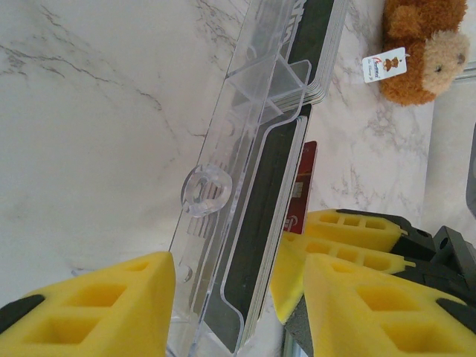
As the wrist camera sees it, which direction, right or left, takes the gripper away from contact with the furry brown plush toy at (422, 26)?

left

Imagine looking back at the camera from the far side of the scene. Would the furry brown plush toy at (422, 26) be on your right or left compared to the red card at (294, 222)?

left

